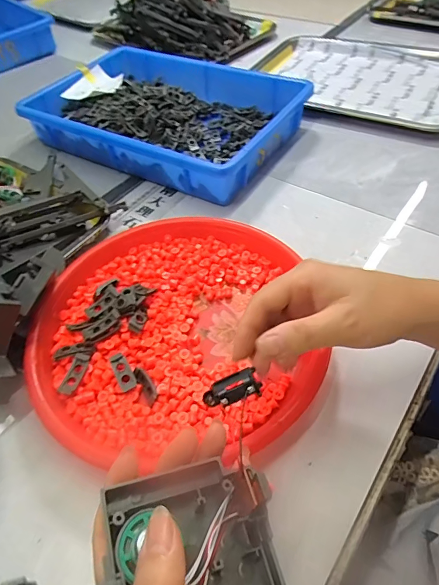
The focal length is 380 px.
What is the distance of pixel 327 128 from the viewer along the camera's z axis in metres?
0.57

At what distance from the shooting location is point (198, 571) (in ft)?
0.59

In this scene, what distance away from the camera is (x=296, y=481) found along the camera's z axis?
0.27 m

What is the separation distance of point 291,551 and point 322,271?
0.598 ft

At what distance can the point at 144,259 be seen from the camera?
1.325 ft

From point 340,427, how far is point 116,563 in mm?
196

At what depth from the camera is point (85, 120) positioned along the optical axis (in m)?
0.56

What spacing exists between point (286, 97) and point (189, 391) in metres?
0.47

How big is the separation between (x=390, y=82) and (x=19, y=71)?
73.2cm

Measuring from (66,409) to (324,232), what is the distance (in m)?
0.32

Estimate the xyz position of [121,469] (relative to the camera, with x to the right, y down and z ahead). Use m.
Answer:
(-0.049, 0.089, 0.194)

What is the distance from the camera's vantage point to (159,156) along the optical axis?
0.46m

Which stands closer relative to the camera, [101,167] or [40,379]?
[40,379]

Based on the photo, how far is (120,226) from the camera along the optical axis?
46.6 cm

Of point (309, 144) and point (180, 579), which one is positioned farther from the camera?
point (309, 144)

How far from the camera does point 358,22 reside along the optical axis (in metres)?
0.82

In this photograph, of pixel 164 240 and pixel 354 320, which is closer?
pixel 354 320

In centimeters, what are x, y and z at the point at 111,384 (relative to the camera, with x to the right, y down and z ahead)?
(-9.0, 7.6, 31.9)

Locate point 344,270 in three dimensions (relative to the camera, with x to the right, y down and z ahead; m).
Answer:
(0.079, -0.014, 0.245)

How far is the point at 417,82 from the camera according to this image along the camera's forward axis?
63.7cm

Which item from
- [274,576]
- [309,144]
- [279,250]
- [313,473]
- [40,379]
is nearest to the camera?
[274,576]

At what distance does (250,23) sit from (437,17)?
0.38m

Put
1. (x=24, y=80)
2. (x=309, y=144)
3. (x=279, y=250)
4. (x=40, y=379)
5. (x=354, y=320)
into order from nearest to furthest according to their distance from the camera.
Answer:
(x=354, y=320) < (x=40, y=379) < (x=279, y=250) < (x=309, y=144) < (x=24, y=80)
